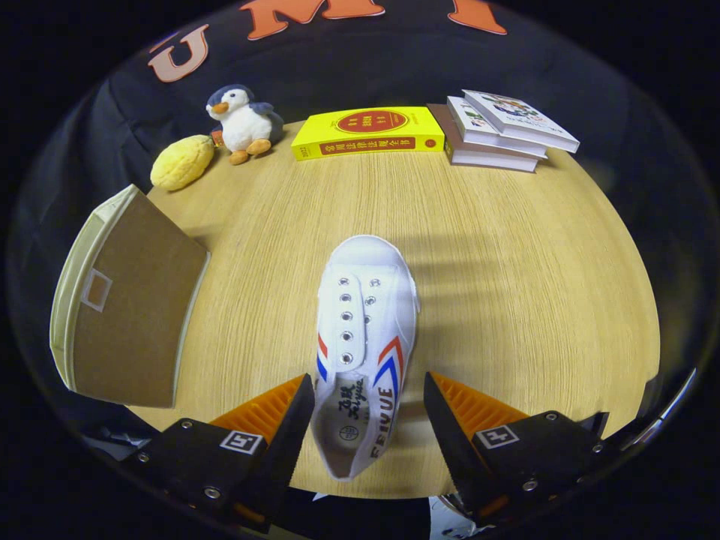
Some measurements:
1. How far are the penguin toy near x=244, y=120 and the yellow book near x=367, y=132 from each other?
It comes to 27.2 cm.
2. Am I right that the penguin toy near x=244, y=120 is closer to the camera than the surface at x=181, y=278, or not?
No
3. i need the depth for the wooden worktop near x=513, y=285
23.0 cm or so.
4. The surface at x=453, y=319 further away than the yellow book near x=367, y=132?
No
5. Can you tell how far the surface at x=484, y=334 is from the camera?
The surface at x=484, y=334 sits about 20.9 cm away.
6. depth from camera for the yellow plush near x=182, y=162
40.3 cm or so.
